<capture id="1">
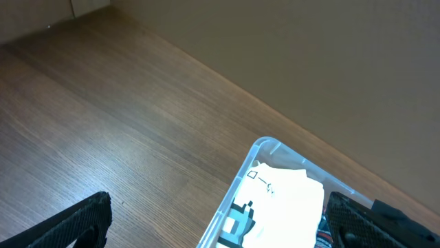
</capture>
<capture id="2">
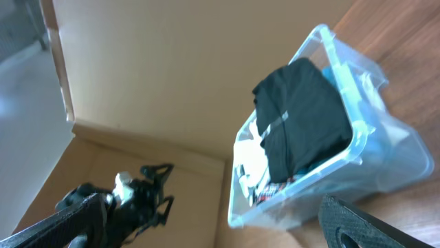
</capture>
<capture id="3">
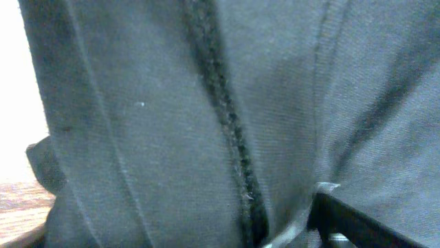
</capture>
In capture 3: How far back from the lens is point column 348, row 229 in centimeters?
7.1 cm
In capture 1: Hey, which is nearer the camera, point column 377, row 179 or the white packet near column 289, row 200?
the white packet near column 289, row 200
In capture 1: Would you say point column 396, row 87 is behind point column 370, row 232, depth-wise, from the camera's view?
yes
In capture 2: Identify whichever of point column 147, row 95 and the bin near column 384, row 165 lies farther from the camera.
point column 147, row 95
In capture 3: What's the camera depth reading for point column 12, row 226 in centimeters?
9.6 cm
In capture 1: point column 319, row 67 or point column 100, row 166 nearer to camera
point column 100, row 166
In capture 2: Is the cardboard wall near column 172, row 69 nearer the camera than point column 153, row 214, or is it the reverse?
point column 153, row 214
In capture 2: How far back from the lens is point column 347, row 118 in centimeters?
28.1 cm
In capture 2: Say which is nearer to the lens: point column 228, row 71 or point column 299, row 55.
point column 299, row 55
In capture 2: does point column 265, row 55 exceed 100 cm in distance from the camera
no
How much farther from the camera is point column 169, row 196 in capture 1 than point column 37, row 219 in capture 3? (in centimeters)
27.8 cm
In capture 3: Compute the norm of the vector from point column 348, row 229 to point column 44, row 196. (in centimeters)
11.9 cm
